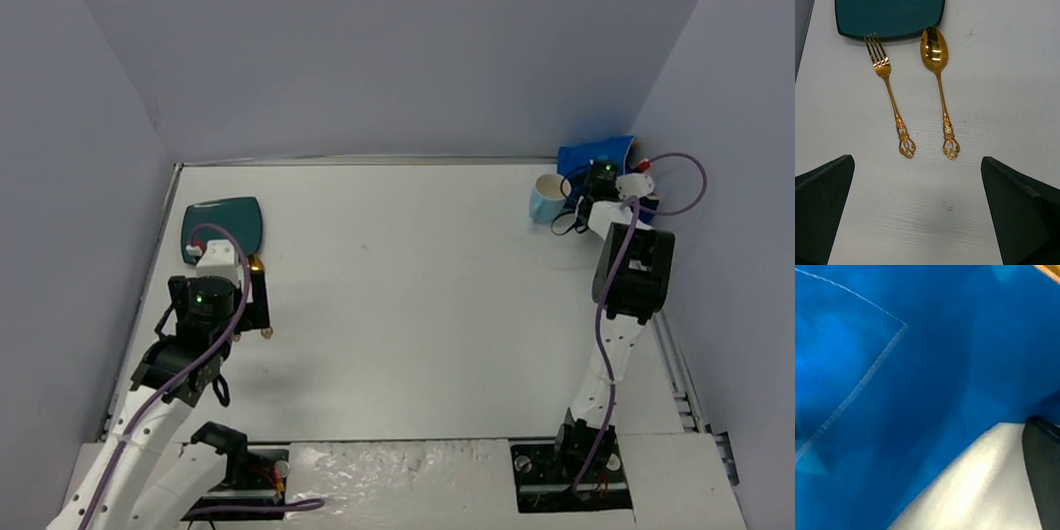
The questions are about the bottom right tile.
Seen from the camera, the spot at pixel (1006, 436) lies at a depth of sixteen centimetres.
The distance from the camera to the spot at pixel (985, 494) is sixteen centimetres.
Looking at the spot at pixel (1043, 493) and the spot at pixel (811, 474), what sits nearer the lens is the spot at pixel (1043, 493).
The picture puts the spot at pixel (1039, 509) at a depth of fourteen centimetres.
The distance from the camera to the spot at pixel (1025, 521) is sixteen centimetres.
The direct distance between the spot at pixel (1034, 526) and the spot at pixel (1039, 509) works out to two centimetres.
